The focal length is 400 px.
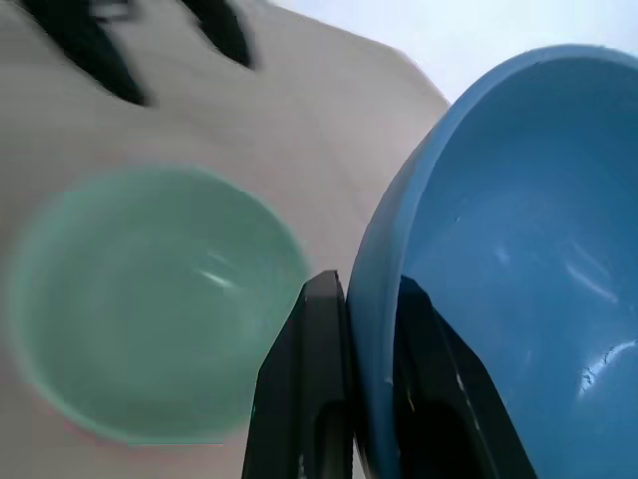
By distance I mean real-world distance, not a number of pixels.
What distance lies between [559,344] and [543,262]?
31 millimetres

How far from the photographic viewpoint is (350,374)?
6.3 centimetres

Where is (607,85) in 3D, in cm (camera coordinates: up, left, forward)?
(3.6, -6.9, 9.2)

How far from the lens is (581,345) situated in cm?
14.2

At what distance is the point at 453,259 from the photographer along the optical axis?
0.410 feet

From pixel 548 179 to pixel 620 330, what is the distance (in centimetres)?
6.5

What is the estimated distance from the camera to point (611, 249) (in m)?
0.140

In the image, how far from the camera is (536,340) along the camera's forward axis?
0.460 feet

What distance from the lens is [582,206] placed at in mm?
136

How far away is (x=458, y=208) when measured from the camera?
0.398 feet

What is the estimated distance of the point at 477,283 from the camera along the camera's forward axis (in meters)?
0.130

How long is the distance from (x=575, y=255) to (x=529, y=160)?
0.146 ft

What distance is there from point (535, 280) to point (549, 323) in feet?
0.057

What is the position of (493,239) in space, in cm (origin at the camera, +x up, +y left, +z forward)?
(0.0, -6.0, 13.1)

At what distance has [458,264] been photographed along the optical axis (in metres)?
0.126

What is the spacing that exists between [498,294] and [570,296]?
0.031 m

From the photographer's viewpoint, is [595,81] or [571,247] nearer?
[595,81]

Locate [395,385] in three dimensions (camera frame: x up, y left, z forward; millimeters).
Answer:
(-23, -13, 62)

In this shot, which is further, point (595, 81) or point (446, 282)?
point (446, 282)

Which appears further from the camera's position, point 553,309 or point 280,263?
point 280,263

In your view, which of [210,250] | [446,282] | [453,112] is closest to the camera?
[453,112]

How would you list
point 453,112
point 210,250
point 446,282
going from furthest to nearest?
point 210,250
point 446,282
point 453,112
